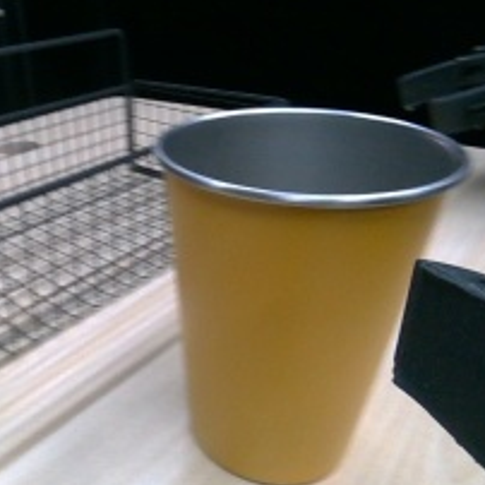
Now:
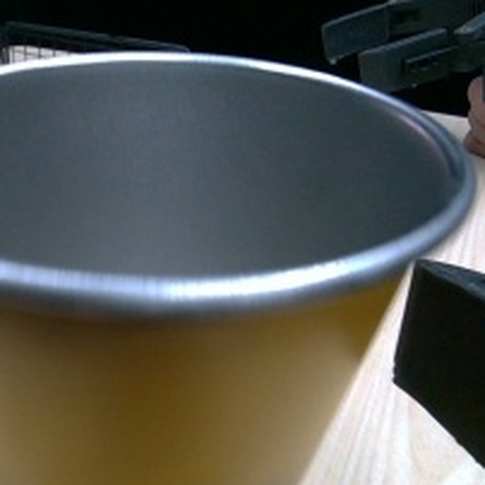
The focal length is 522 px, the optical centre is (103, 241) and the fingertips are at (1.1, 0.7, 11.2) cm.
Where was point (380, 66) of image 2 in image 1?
[447, 111]
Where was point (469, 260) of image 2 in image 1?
out of view
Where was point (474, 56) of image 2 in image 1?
out of view
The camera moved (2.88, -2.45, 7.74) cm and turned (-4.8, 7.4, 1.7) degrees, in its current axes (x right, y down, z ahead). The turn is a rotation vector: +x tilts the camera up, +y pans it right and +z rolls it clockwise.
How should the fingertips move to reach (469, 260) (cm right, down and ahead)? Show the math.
Same point in image 1: out of view, so can't triangulate
Estimated depth ≈ 23.9 cm
Right of the camera ≈ 17.0 cm
Down from the camera ≈ 0.9 cm
Offset = (right, down, depth) - fingertips = (17.0, 0.9, 23.9) - (1.1, 0.7, 11.2) = (15.9, 0.2, 12.7) cm
If I closed now, would that point be between the fingertips? no
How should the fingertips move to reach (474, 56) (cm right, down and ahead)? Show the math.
Same point in image 1: out of view, so can't triangulate
Estimated depth ≈ 25.0 cm
Right of the camera ≈ 18.0 cm
Down from the camera ≈ -9.0 cm
Offset = (right, down, depth) - fingertips = (18.0, -9.0, 25.0) - (1.1, 0.7, 11.2) = (16.9, -9.7, 13.8) cm
If I closed now, would that point be between the fingertips? no
